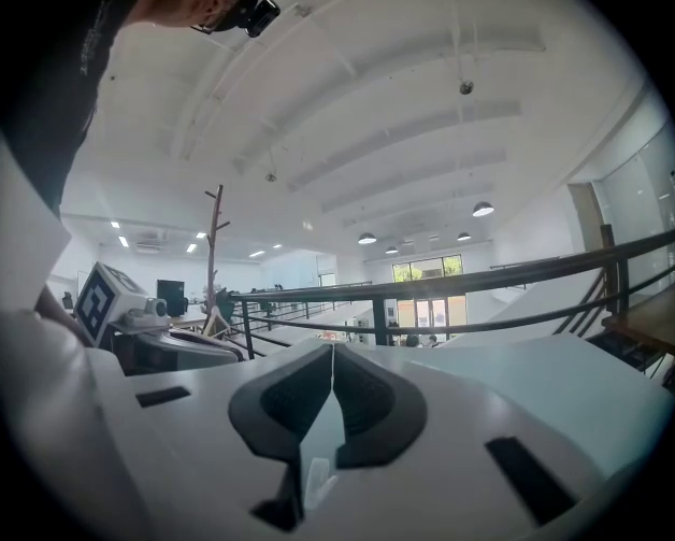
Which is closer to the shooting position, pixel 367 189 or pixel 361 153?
pixel 361 153

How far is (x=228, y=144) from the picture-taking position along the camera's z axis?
2165mm

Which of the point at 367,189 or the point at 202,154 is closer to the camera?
the point at 202,154

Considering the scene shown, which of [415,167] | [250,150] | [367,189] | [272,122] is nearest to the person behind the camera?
[272,122]

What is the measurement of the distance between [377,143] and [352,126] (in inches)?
26.31

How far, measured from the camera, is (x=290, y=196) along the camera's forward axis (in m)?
4.077

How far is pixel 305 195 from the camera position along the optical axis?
4318 mm

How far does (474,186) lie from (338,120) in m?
4.178

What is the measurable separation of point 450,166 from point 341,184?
286.4 cm

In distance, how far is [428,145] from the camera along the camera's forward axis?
2.665m

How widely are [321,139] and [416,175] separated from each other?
2.519 metres

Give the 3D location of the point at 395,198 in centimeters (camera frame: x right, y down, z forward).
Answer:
(172.8, -215.4, 446.7)

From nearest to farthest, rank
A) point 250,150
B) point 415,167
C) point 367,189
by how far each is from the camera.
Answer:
point 250,150 → point 415,167 → point 367,189

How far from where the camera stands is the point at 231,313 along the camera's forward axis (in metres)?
1.527

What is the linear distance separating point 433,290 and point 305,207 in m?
4.525

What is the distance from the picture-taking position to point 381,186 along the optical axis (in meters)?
4.041

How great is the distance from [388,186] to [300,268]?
3846mm

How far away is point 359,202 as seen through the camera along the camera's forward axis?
4.535m

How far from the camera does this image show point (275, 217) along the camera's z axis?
13.719ft

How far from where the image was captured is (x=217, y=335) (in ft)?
2.544

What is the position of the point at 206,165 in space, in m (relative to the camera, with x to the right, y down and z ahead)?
(-2.677, -2.138, 2.408)

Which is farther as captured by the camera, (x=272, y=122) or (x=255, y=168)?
(x=255, y=168)

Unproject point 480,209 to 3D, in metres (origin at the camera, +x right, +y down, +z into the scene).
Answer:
(3.156, -1.324, 2.741)
